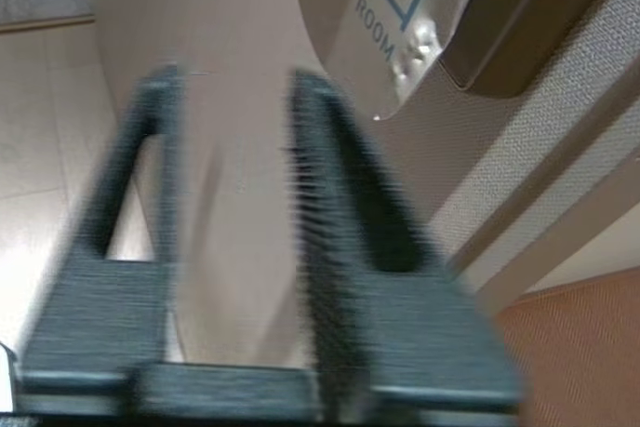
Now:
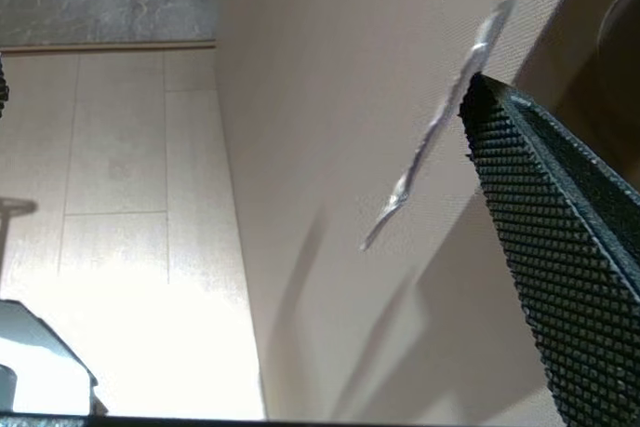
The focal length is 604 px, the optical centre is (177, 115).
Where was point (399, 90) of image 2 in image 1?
[276, 7]
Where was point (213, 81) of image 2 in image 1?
[97, 54]
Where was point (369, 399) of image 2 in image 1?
[279, 305]
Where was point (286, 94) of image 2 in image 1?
[171, 45]
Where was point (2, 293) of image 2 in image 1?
out of view
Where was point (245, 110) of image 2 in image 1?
[132, 74]
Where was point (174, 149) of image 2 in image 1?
[65, 125]
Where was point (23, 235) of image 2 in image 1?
out of view
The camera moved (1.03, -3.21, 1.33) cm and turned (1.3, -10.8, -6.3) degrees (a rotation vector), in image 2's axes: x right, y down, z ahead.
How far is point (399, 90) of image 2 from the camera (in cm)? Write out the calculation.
In image 1: (276, 7)
Lens distortion: small
With the camera's turn undone = (276, 7) rotated by (-1.3, 10.8, 6.3) degrees = (409, 34)
Parallax in y = 34 - 90 = -56 px
Pixels from centre = 34 - 115 = -81 px
Depth = (focal length * move down - pixels from centre * move ahead) / parallax = (604 * (-3.21) - (-81) * 1.33) / (-56) = (-1938.84 - (-107.73)) / (-56) = -1831.11 / (-56) = 32.7 cm
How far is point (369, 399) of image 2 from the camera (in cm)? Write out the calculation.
In image 1: (279, 305)
Lens distortion: small
With the camera's turn undone = (279, 305) rotated by (-1.3, 10.8, 6.3) degrees = (378, 347)
Parallax in y = 347 - 399 = -52 px
Pixels from centre = 347 - 115 = 232 px
Depth = (focal length * move down - pixels from centre * move ahead) / parallax = (604 * (-3.21) - 232 * 1.33) / (-52) = (-1938.84 - 308.56) / (-52) = -2247.4 / (-52) = 43.2 cm
